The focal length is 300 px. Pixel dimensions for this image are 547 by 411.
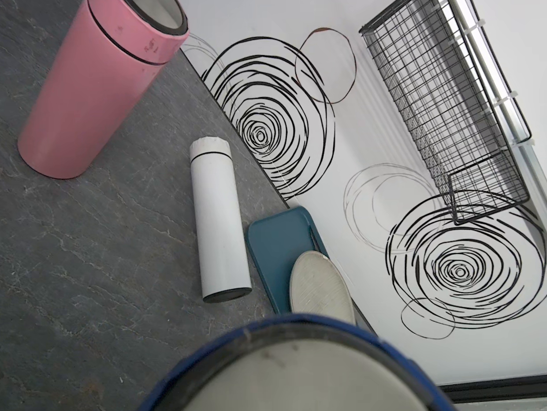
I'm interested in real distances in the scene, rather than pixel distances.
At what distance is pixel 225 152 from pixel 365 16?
31.7 cm

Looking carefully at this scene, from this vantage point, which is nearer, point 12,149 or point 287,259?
point 12,149

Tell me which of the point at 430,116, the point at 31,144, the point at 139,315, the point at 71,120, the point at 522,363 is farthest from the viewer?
the point at 522,363

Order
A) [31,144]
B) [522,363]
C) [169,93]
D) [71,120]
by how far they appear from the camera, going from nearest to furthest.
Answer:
1. [71,120]
2. [31,144]
3. [169,93]
4. [522,363]

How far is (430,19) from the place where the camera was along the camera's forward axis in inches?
16.59

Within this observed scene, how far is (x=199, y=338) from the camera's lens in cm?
39.0

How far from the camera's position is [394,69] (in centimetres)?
48.2

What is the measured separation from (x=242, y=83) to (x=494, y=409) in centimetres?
89.5

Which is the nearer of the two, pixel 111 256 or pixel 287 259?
pixel 111 256

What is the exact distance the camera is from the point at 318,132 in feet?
1.961

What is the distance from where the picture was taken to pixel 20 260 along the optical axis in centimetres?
29.6

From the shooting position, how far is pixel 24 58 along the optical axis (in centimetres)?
36.9

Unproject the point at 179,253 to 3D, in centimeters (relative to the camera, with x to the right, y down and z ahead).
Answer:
(-12.6, 6.1, 41.7)

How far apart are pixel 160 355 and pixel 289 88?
472mm

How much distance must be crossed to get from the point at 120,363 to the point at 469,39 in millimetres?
582

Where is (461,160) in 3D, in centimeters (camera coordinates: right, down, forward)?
(33.3, -7.5, 49.4)

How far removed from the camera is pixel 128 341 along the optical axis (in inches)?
13.09

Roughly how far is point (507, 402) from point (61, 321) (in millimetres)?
883

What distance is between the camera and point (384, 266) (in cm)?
66.6

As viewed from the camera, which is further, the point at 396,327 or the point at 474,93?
the point at 396,327

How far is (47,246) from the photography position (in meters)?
0.315

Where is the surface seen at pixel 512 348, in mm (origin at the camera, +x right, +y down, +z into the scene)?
(536, 297, 619)

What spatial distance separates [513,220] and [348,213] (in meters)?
0.307
